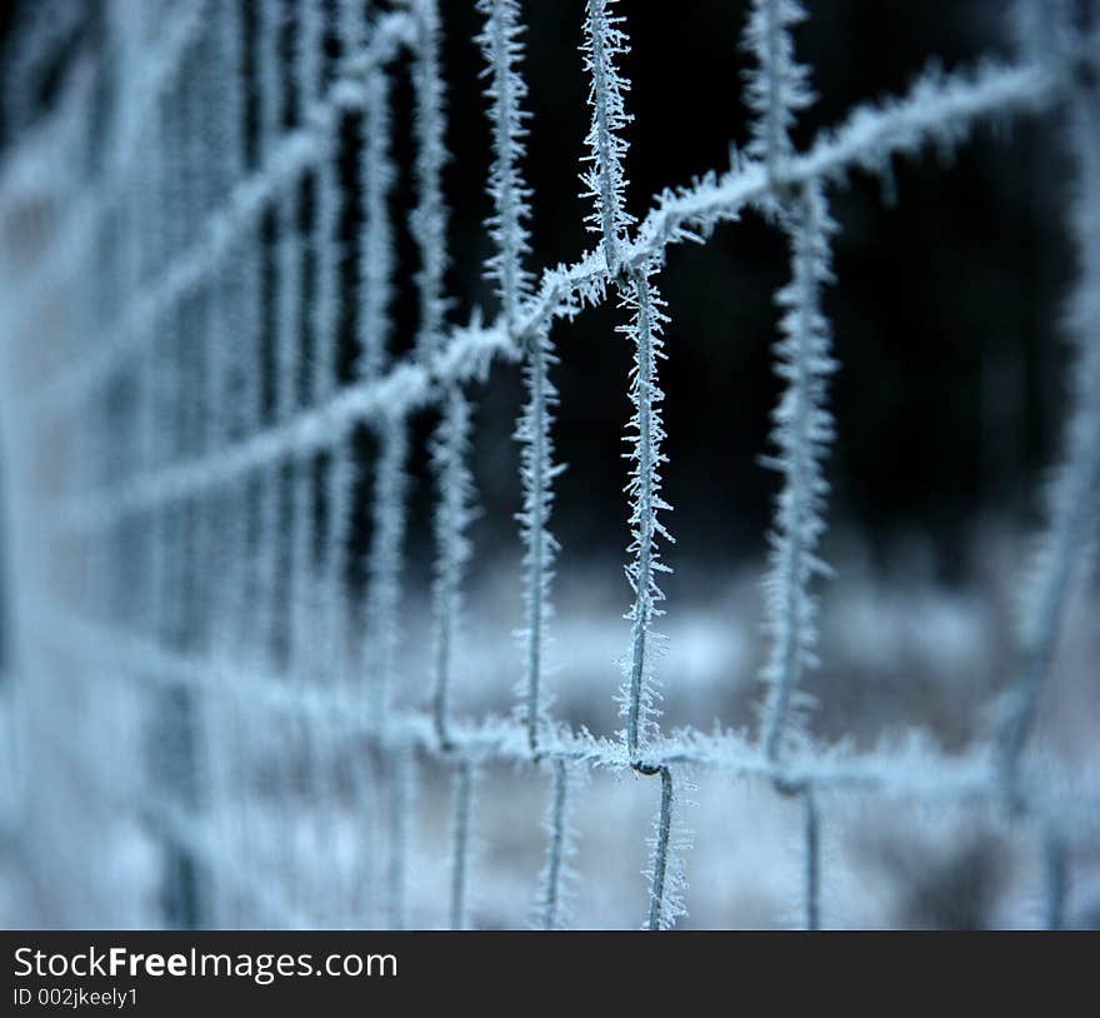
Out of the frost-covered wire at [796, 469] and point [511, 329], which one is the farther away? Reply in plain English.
Of the frost-covered wire at [796, 469] and point [511, 329], the camera is farther from point [511, 329].
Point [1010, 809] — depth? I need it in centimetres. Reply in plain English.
The distance between the lens and point [1010, 809] is 43.5 cm.
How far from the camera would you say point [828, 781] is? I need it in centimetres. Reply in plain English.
Point [828, 781] sits 47.6 cm from the camera.
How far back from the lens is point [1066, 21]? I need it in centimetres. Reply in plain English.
Point [1066, 21] lies at roughly 42.3 cm from the camera.
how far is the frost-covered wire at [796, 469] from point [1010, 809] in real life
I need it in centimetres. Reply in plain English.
The frost-covered wire at [796, 469] lies at a distance from point [1010, 809] of about 10.2 cm.
